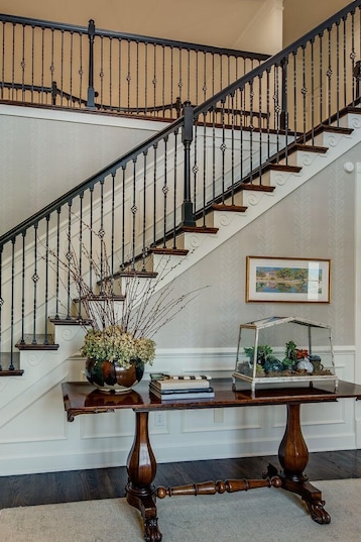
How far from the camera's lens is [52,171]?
4.39 metres

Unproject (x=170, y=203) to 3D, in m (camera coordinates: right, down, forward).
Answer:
(-0.14, -0.76, 4.83)

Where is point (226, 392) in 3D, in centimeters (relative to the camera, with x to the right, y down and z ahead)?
(28, 78, 259)

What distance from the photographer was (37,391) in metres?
2.85

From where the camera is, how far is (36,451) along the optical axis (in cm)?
283

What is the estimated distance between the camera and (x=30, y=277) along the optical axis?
4071 millimetres

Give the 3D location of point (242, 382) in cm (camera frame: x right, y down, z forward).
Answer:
(42, 80, 291)

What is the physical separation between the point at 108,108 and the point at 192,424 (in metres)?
3.74

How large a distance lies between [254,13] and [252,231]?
5.21 m

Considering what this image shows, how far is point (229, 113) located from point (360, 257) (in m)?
2.16

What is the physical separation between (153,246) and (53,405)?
59.5 inches

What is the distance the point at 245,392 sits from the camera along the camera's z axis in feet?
8.59

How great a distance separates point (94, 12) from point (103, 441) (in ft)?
22.3

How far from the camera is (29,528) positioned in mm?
2091

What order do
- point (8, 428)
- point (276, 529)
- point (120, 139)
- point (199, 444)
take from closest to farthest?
1. point (276, 529)
2. point (8, 428)
3. point (199, 444)
4. point (120, 139)

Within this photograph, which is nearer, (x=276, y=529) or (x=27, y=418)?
(x=276, y=529)

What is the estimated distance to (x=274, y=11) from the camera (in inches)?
268

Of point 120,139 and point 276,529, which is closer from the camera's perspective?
point 276,529

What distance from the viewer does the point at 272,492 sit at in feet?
9.19

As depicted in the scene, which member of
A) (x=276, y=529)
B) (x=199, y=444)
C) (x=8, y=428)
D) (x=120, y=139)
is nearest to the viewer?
(x=276, y=529)

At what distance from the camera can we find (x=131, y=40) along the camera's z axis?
4767 millimetres

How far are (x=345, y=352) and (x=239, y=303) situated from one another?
1107 millimetres

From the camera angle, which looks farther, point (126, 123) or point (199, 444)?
point (126, 123)
